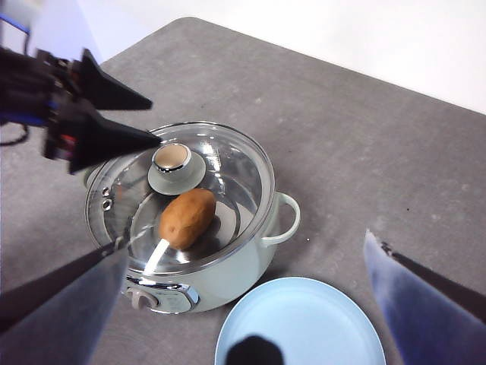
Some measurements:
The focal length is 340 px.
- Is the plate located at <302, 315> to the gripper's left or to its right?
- Right, as far as I can tell.
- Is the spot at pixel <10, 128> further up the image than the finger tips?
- Yes.
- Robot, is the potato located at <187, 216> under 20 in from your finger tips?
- Yes.
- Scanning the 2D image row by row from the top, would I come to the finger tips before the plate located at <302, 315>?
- Yes.
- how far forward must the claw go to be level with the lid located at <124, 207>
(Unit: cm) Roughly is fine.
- 32 cm more.
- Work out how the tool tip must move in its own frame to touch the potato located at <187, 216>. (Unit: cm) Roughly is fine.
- It's 8 cm to the left, 13 cm down and 29 cm forward.
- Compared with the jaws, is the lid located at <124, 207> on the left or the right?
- I'd say left.
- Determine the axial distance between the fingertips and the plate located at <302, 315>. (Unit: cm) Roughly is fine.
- I'd say 24 cm.
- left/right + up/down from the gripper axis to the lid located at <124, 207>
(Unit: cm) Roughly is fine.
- Aligning the claw with the lid located at <124, 207> in gripper coordinates takes 17 cm to the left and 14 cm down.
